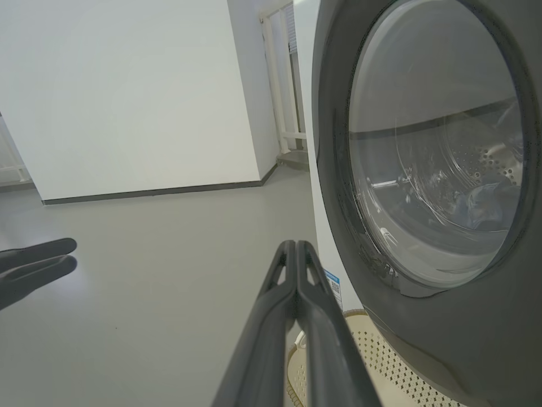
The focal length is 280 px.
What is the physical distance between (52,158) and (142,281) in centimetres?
137.8

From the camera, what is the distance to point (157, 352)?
2.208 ft

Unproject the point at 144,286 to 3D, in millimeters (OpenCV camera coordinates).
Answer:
(-419, 277, 943)

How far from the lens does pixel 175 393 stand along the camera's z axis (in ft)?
1.86

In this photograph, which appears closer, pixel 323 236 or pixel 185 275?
pixel 323 236

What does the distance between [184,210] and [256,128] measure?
2.098 feet

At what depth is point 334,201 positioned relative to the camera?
1.561ft

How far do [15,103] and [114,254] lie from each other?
4.278ft

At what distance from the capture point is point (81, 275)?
1.07 metres

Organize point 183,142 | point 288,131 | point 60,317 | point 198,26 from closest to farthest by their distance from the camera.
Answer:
point 60,317 → point 198,26 → point 183,142 → point 288,131

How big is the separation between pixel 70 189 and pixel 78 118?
0.48 metres

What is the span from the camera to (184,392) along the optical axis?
1.845 feet

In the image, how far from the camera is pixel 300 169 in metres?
1.92

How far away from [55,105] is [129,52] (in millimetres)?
583

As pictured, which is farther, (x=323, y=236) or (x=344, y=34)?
(x=323, y=236)

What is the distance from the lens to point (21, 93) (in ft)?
5.45

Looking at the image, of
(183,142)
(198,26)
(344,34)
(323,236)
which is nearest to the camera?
(344,34)

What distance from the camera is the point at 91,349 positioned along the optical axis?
0.72 m

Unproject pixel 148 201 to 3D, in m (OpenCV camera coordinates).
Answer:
(-0.762, -0.012, 1.771)

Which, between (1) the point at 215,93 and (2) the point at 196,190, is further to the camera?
(2) the point at 196,190

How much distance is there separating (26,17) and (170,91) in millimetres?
861

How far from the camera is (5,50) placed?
5.160 ft

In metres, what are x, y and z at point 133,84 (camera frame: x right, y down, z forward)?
(-0.775, -0.671, 1.595)
